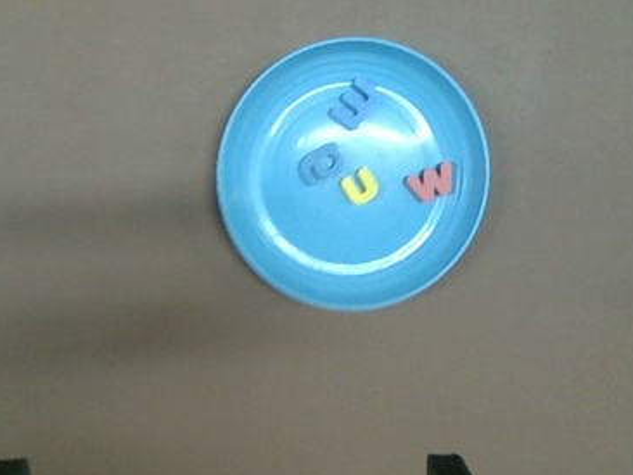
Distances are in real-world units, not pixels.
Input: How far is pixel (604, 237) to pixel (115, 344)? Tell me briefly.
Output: Roughly 15 inches.
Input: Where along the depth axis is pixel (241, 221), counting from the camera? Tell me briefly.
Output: I'd estimate 19 inches.
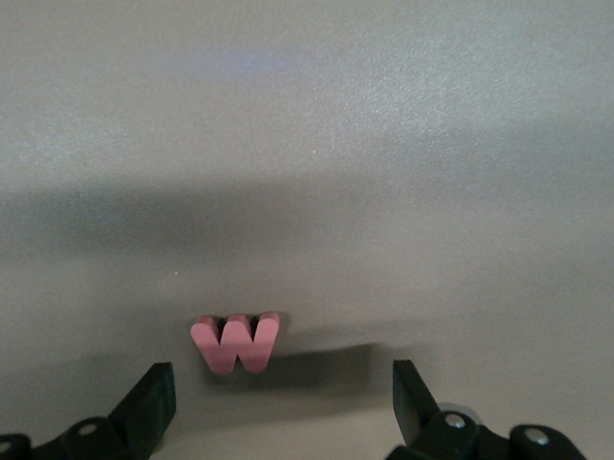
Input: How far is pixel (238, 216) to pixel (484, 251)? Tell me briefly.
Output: Roughly 4 inches.
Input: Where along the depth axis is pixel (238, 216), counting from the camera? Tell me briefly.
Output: I'd estimate 6 inches.
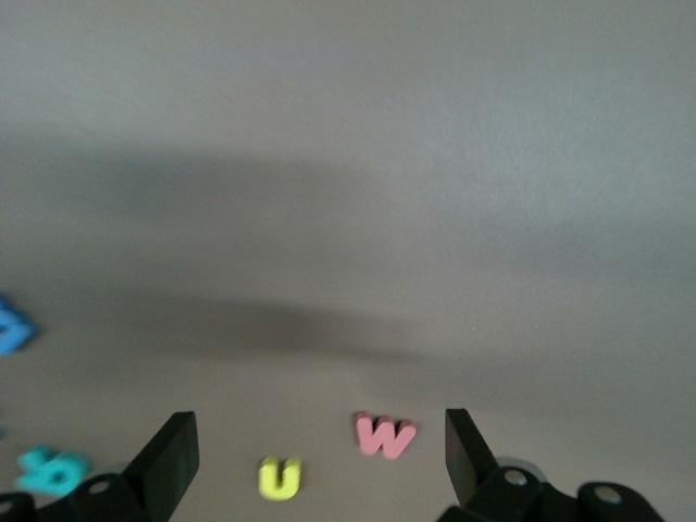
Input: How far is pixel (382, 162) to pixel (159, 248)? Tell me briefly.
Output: Roughly 5 inches.
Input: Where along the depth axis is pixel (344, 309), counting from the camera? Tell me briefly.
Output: I'd estimate 10 inches.
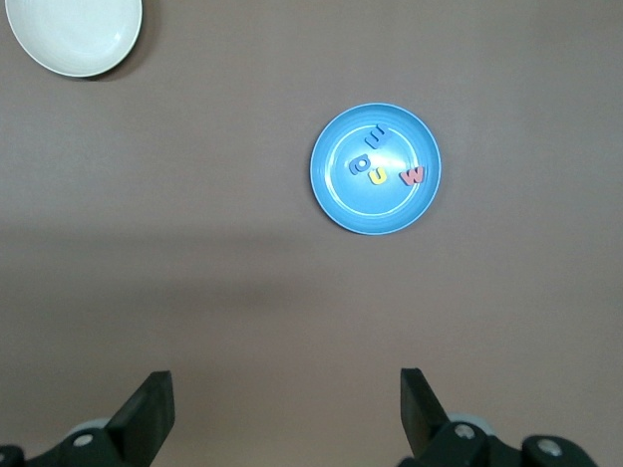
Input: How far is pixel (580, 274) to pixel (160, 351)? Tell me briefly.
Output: Roughly 28 inches.
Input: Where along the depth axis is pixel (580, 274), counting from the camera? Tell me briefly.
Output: I'd estimate 24 inches.
